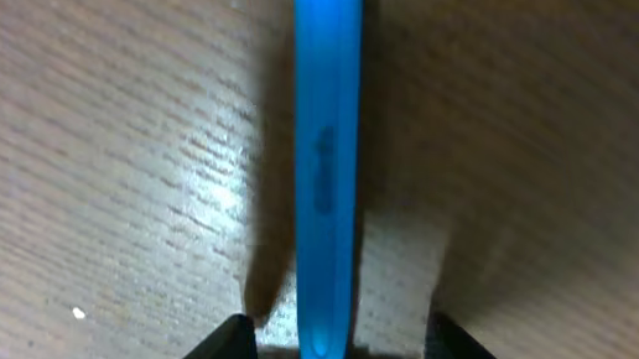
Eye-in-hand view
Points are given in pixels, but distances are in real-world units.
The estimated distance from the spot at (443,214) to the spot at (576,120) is 3 centimetres.
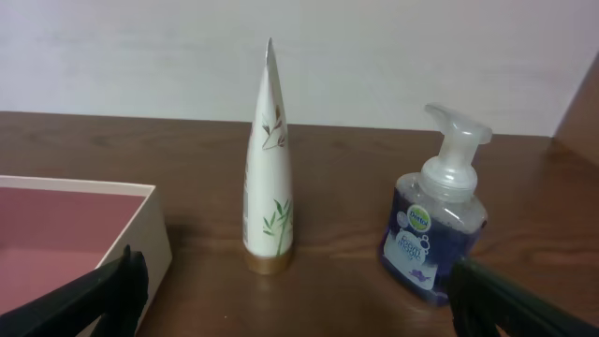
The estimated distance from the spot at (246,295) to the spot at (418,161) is 37 centimetres.
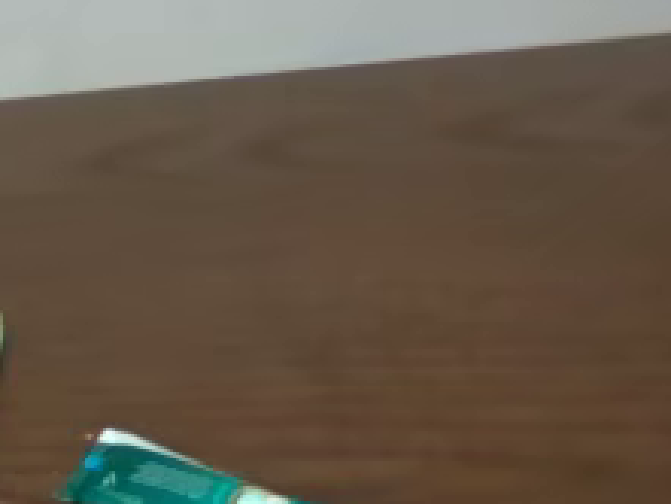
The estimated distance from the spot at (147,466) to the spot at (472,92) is 34 centimetres.
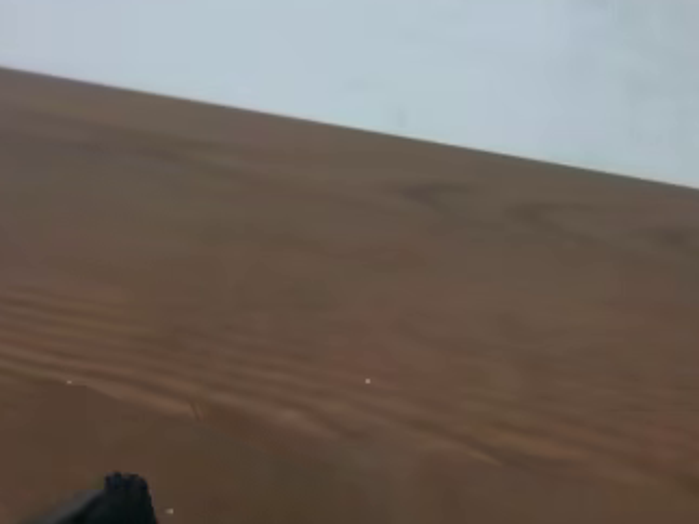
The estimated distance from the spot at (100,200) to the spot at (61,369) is 16 centimetres.
